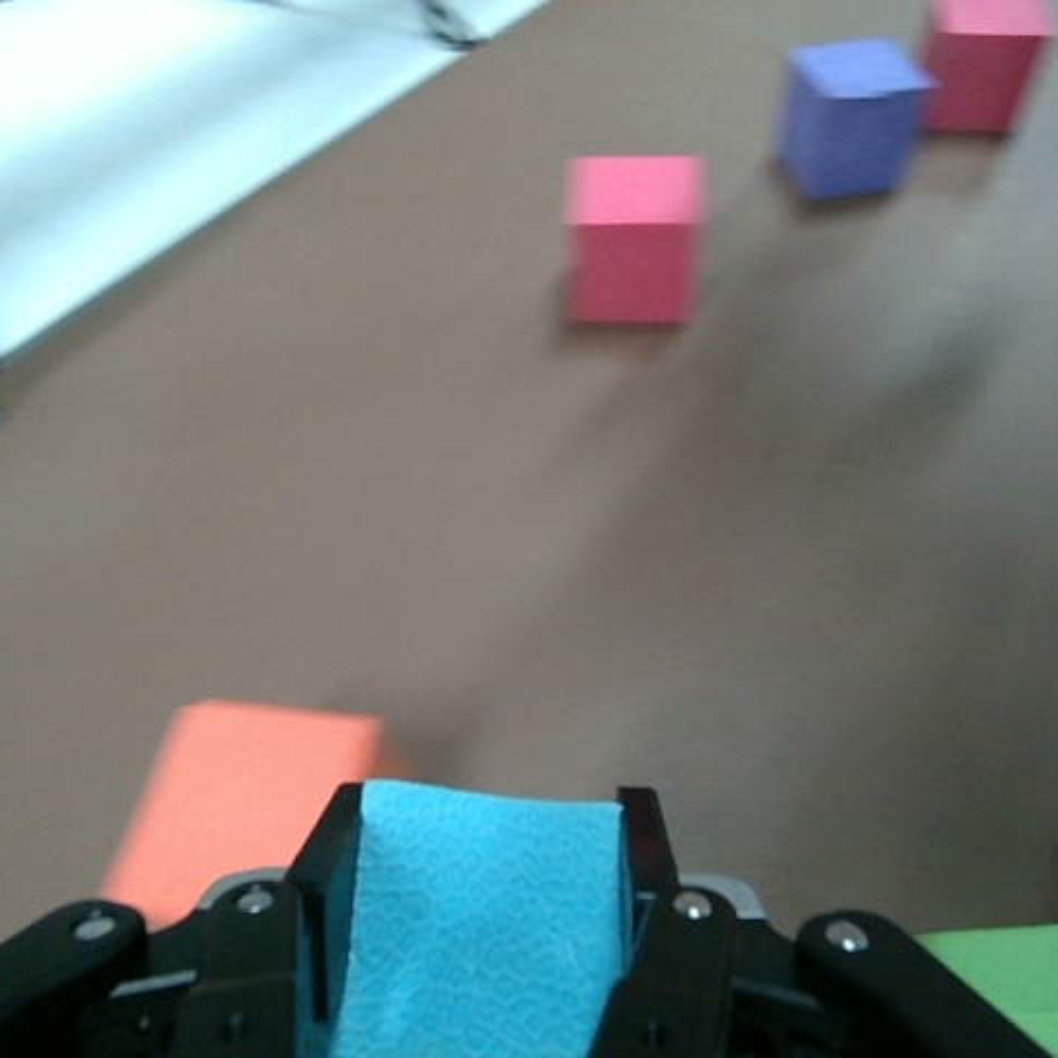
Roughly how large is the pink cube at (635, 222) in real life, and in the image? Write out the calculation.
Real span ≈ 8.2 cm
Edges: (635, 157), (635, 322)
Span in the image = 322 - 157 = 165 px
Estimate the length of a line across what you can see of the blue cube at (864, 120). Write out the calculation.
Real span ≈ 7.7 cm
Edges: (786, 109), (919, 128)
Span in the image = √((919 - 786)² + (128 - 109)²) = 134 px
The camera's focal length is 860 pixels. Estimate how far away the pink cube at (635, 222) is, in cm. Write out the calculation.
Distance from the camera = focal length · real span / span in the image = 860 · 8.2 / 165 = 42.7 cm
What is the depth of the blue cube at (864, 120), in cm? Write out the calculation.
Distance from the camera = focal length · real span / span in the image = 860 · 7.7 / 134 = 49.4 cm
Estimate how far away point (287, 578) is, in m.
0.368
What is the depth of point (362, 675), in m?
0.338
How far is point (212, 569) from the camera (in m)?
0.372
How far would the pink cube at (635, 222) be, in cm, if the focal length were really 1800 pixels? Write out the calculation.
Distance from the camera = focal length · real span / span in the image = 1800 · 8.2 / 165 = 89.5 cm
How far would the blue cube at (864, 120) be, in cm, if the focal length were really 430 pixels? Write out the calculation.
Distance from the camera = focal length · real span / span in the image = 430 · 7.7 / 134 = 24.7 cm
